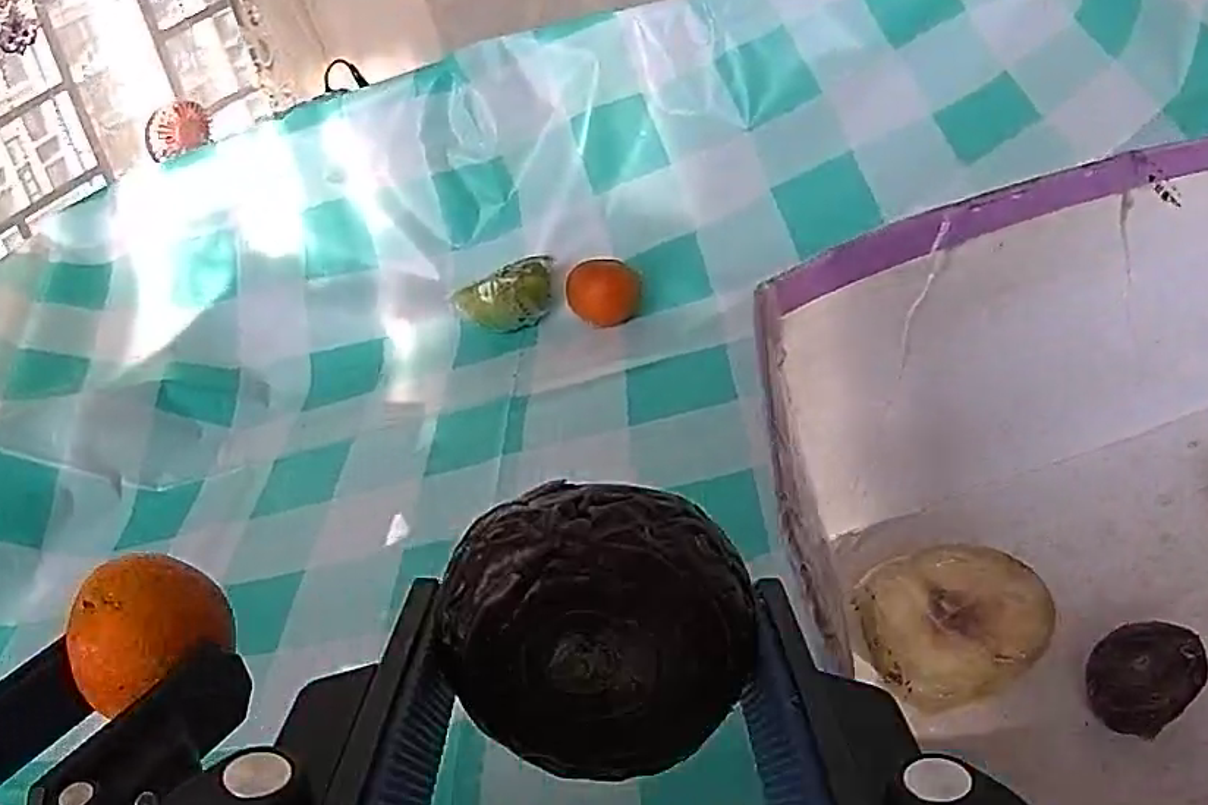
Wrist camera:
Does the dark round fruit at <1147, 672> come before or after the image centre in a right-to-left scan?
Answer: before
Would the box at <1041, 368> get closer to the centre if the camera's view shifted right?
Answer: yes
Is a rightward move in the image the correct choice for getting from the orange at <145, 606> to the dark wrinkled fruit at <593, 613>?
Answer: yes
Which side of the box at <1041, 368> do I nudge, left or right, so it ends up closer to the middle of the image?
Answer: right
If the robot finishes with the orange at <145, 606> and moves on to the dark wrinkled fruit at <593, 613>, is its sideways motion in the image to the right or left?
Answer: right
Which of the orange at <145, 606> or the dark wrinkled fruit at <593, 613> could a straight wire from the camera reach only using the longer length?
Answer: the orange
